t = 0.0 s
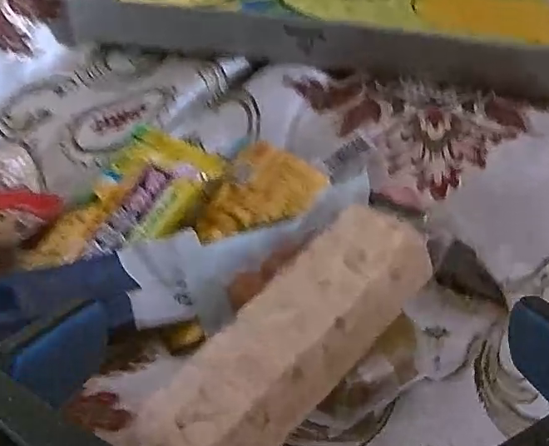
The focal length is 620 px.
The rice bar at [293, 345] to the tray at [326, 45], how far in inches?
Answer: 8.4 in
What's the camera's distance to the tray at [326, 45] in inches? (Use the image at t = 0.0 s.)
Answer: 14.1 in
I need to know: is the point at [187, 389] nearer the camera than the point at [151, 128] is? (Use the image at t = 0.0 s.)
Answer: yes
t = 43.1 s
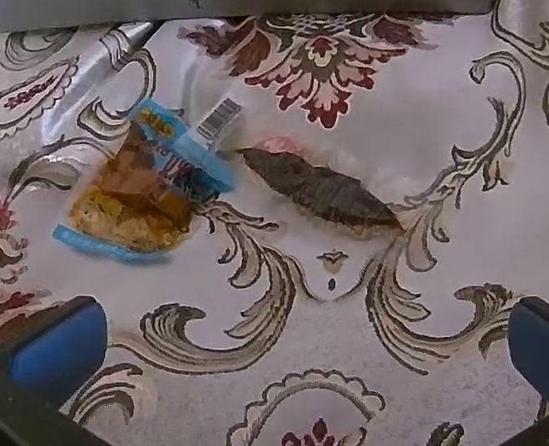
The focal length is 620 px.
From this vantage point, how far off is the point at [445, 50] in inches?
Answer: 12.5 in
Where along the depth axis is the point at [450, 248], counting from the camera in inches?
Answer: 10.5 in
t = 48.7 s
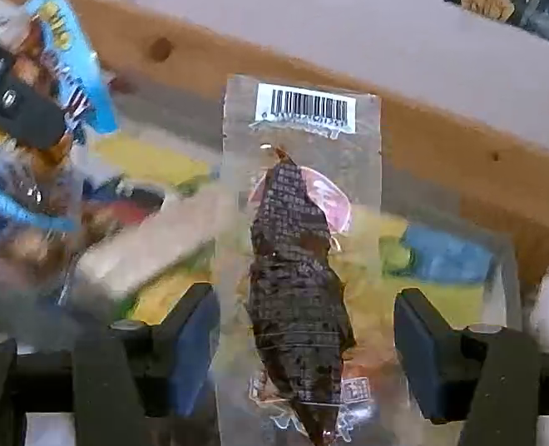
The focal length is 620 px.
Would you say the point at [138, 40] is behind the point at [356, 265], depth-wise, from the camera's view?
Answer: yes
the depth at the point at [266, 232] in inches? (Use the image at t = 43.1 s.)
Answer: 11.8 in
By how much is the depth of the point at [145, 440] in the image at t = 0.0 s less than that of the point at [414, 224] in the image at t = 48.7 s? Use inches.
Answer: 10.5 in
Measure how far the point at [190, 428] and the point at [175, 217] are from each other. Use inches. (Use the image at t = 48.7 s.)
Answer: 5.9 in
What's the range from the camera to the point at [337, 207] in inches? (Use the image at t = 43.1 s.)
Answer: 11.5 in
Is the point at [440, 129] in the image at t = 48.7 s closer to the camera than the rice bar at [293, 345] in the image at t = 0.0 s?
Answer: no
